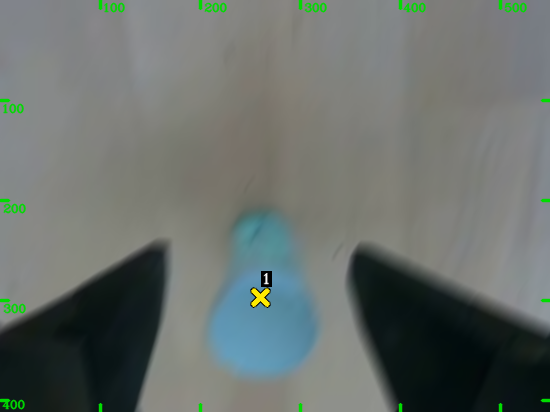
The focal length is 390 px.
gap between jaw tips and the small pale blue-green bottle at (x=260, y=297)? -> My estimate: 2.2 centimetres.
